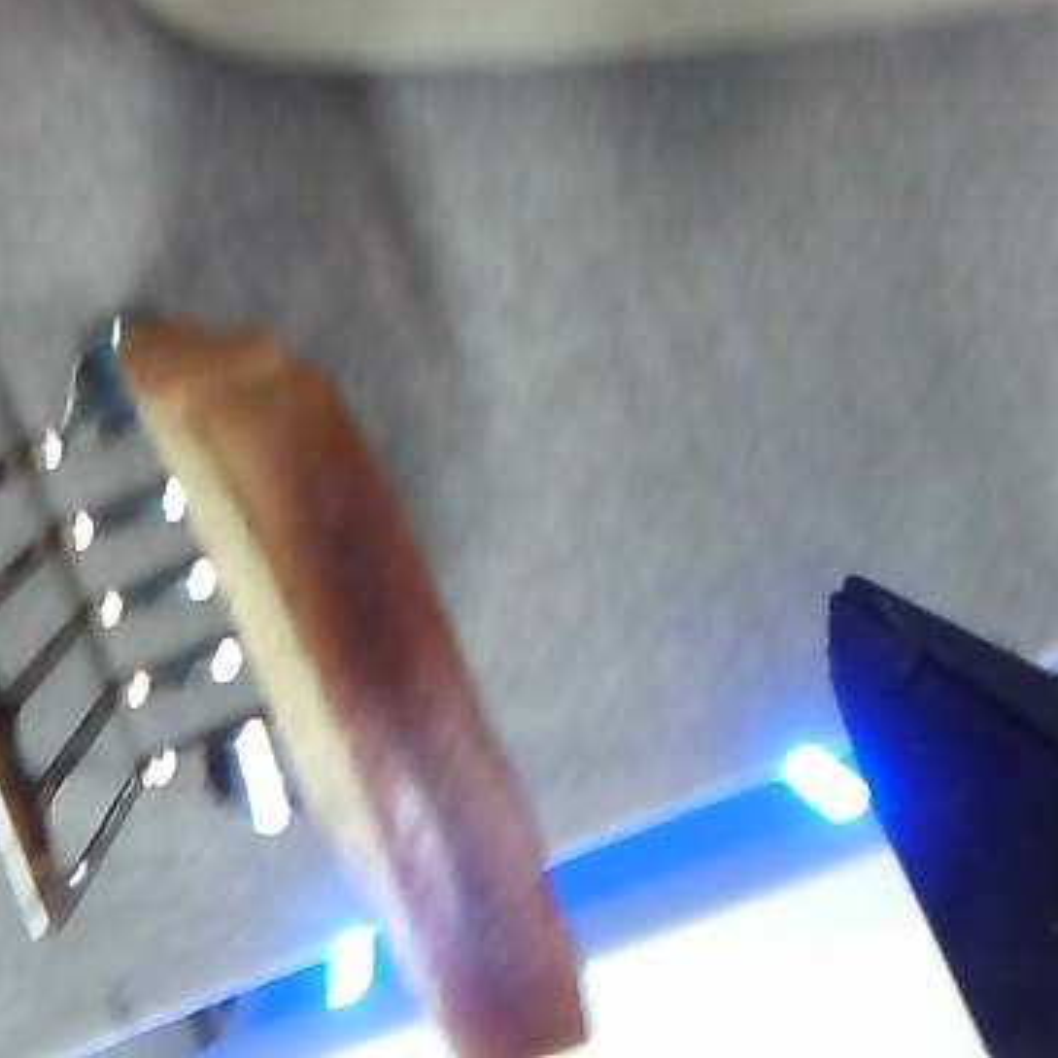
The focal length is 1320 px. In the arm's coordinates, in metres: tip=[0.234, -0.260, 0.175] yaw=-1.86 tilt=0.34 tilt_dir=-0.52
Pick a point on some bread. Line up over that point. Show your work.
Bread: at (403, 773)
Spot straight below the gripper: (371, 579)
Offset right in the image ≈ 0.003 m
Offset up in the image ≈ -0.022 m
Image right, in the arm's axes = (cos(yaw), sin(yaw)) = (cos(-1.86), sin(-1.86)) = (-0.285, -0.958)
Image up, in the arm's axes = (-sin(yaw), cos(yaw)) = (0.958, -0.285)
Move = offset right × image right + offset up × image up = 0.003 × (-0.285, -0.958) + (-0.022) × (0.958, -0.285) = (-0.022, 0.003) m
Target = tip + move = (0.234, -0.260) + (-0.022, 0.003) = (0.212, -0.257) m
Distance to move = √((-0.022)² + 0.003²) = 0.022 m
Lined up before moving (within 0.02 m)? 0.022 ≥ 0.02, so no
